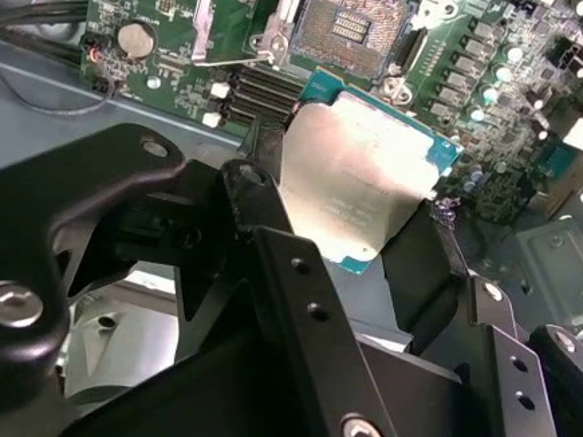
distance camera to the socket seen at (350, 20) - 29.5 cm.
camera-to-point at (162, 203) distance - 10.1 cm.
Distance (the cpu seen at (350, 178), the socket seen at (350, 20)) - 18.3 cm.
the point at (26, 303) → the point at (77, 426) length - 1.6 cm.
depth at the point at (333, 65) - 31.0 cm.
viewer distance to the point at (303, 306) - 7.9 cm.
measured distance the point at (303, 306) to the point at (207, 385) - 1.8 cm.
